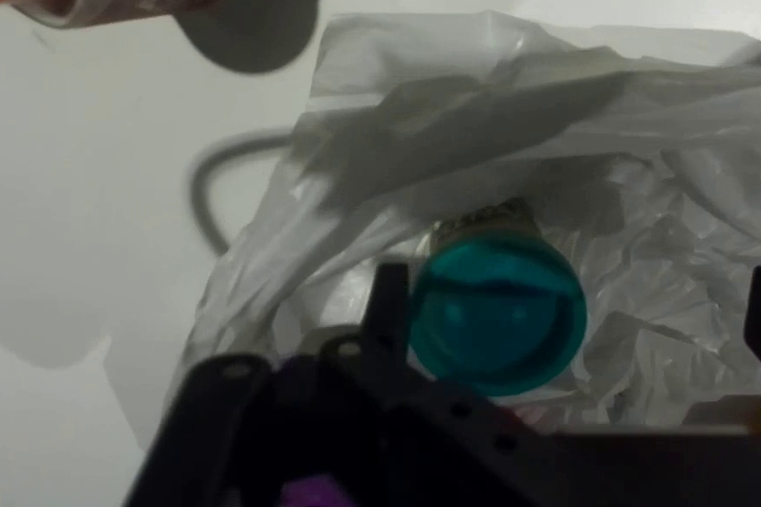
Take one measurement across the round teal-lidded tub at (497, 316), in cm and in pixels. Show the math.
Actual size ≈ 5.4 cm
Edge pixels: (460, 217), (522, 392)
Size in the image = √((522 - 460)² + (392 - 217)²) = 186 px
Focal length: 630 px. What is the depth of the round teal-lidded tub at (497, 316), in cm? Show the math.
Distance = focal length · actual size / size in the image = 630 · 5.4 / 186 = 18.3 cm
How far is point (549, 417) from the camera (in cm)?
23.6
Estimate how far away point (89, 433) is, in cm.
26.2
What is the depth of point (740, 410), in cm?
24.5
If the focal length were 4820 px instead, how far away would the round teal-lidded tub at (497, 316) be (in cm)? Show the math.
Distance = focal length · actual size / size in the image = 4820 · 5.4 / 186 = 139.9 cm
